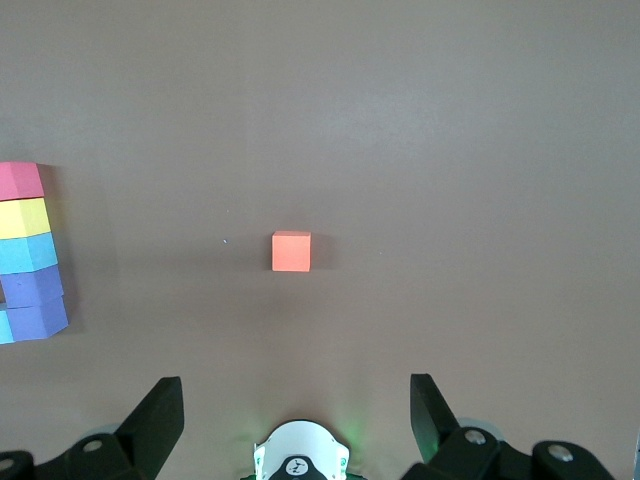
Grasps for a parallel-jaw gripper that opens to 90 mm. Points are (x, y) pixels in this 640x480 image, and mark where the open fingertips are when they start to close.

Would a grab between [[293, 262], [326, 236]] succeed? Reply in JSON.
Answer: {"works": false, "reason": "finger_hits_object"}

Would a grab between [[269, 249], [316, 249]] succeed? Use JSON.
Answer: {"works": true}

